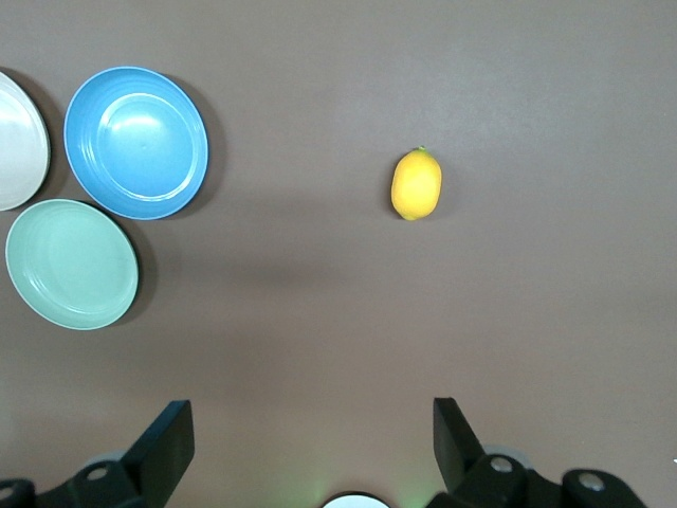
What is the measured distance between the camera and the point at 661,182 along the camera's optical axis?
1.736ft

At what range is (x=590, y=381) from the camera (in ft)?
1.981

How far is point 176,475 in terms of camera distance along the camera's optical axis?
13.4 cm

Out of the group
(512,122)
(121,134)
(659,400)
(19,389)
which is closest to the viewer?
(512,122)

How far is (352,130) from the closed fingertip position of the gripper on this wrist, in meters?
0.445

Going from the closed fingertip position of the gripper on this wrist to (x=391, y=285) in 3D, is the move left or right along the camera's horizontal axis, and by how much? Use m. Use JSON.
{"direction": "right", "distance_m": 0.084}

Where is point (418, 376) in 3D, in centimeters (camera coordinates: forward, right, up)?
(62.5, 11.8, -18.4)

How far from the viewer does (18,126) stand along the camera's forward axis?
573mm

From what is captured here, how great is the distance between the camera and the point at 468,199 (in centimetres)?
55.6

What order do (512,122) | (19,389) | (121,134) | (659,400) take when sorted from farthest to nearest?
1. (19,389)
2. (659,400)
3. (121,134)
4. (512,122)

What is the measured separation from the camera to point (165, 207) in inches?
22.51

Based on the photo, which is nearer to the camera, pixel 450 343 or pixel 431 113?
pixel 431 113

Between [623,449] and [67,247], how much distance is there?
907 mm

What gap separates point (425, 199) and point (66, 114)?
20.23 inches

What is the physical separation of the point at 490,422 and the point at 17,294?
77.6cm

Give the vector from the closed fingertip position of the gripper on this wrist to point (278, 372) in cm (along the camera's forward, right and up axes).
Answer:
(47.8, -8.7, -12.3)

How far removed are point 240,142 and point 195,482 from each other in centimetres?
58.2

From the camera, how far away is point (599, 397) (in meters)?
0.609

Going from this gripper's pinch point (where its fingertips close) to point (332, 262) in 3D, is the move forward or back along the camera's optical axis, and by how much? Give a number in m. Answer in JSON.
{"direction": "forward", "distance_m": 0.428}

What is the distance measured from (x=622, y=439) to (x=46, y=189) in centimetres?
95.0

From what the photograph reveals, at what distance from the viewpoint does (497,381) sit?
2.020 feet

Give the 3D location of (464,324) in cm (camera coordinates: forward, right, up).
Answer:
(59.8, 18.1, -10.1)

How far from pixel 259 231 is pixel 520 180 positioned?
1.200ft

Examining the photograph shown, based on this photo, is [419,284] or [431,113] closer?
[431,113]

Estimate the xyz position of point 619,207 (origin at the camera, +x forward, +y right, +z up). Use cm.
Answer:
(54.1, 37.1, 6.4)

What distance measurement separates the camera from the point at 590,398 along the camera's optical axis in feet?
2.002
